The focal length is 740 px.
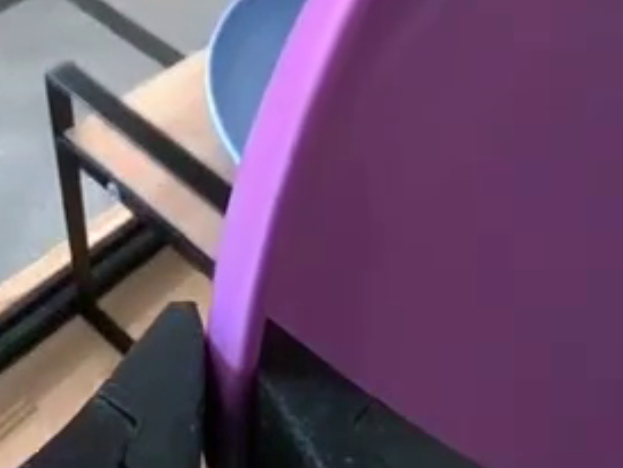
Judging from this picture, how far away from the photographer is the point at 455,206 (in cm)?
13.4

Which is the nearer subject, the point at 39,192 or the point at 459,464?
the point at 459,464

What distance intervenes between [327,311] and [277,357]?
1.13 inches

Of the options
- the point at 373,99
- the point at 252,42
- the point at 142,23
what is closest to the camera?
the point at 373,99

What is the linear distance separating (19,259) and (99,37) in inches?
29.68

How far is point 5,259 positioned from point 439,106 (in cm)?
143.1

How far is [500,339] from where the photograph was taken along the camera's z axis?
151 mm

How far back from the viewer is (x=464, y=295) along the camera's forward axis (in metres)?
0.141

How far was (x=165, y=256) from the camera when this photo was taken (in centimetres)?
43.5

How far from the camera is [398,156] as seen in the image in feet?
0.398

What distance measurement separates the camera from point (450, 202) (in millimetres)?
133

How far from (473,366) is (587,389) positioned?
0.132 feet

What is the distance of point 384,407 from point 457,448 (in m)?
0.078

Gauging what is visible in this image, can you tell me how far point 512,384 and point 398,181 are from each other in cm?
5.7

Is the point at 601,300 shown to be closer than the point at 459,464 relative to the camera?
No

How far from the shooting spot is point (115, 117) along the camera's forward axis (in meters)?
0.254

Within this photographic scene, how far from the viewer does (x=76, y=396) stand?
37.0 centimetres

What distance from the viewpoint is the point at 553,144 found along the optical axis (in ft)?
0.484

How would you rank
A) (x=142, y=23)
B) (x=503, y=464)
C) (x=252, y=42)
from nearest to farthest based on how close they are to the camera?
(x=503, y=464), (x=252, y=42), (x=142, y=23)

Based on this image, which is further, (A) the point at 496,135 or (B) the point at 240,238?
(A) the point at 496,135

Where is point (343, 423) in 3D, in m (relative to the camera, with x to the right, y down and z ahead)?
(0.003, 0.018, 0.073)

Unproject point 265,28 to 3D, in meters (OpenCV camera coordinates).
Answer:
(-0.019, -0.084, 0.304)

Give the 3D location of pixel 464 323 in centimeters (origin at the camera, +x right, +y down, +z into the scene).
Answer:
(2.7, 1.6, 14.3)
